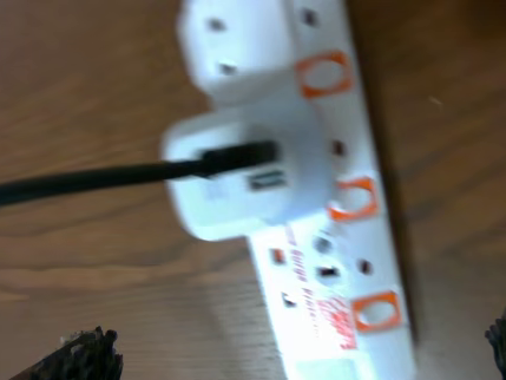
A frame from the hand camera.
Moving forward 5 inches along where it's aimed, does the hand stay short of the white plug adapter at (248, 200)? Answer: No.
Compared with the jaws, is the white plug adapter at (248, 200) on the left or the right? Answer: Left.
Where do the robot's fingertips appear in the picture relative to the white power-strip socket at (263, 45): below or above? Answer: Below.
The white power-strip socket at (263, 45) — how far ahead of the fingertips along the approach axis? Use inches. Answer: Around 3.9 inches.
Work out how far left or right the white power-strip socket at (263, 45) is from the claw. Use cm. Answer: Left: 1.1 centimetres.
